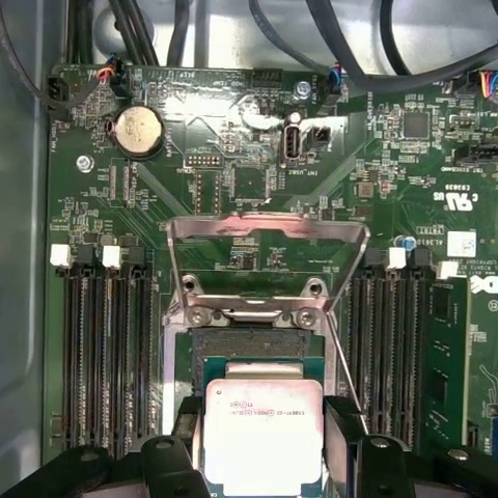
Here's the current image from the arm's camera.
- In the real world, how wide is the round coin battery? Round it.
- 2 cm.
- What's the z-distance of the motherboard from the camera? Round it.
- 18 cm.
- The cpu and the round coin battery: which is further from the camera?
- The round coin battery.
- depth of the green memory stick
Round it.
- 16 cm.
